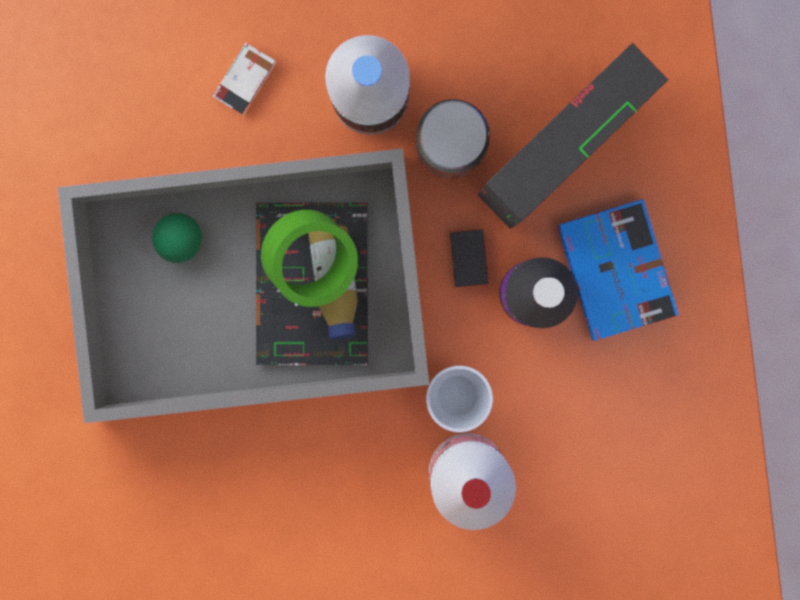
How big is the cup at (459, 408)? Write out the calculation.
Actual span ≈ 7.4 cm
Edges: (459, 366), (459, 431)
Apparent span = 431 - 366 = 65 px
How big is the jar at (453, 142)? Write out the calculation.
Actual span ≈ 9.0 cm
Edges: (453, 99), (453, 178)
Apparent span = 178 - 99 = 79 px
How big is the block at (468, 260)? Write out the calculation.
Actual span ≈ 6.1 cm
Edges: (466, 231), (471, 285)
Apparent span = √((471 - 466)² + (285 - 231)²) = 54 px
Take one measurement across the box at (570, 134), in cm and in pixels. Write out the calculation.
Actual span ≈ 5.5 cm
Edges: (554, 117), (590, 155)
Apparent span = √((590 - 554)² + (155 - 117)²) = 52 px
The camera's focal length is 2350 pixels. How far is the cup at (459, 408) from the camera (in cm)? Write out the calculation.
Distance from the camera = focal length × actual span / apparent span = 2350 × 7.4 / 65 = 267.5 cm
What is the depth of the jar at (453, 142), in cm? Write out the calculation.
Distance from the camera = focal length × actual span / apparent span = 2350 × 9.0 / 79 = 267.7 cm
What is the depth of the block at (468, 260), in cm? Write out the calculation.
Distance from the camera = focal length × actual span / apparent span = 2350 × 6.1 / 54 = 265.5 cm
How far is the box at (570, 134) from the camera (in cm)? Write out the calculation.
Distance from the camera = focal length × actual span / apparent span = 2350 × 5.5 / 52 = 248.6 cm
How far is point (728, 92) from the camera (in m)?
3.538
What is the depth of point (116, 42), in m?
2.693
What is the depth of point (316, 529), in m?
2.693
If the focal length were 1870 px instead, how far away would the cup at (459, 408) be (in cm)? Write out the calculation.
Distance from the camera = focal length × actual span / apparent span = 1870 × 7.4 / 65 = 212.9 cm
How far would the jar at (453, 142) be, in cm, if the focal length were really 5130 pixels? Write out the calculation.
Distance from the camera = focal length × actual span / apparent span = 5130 × 9.0 / 79 = 584.4 cm
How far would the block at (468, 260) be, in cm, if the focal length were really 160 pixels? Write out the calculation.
Distance from the camera = focal length × actual span / apparent span = 160 × 6.1 / 54 = 18.1 cm
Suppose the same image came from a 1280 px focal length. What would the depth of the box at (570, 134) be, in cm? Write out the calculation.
Distance from the camera = focal length × actual span / apparent span = 1280 × 5.5 / 52 = 135.4 cm
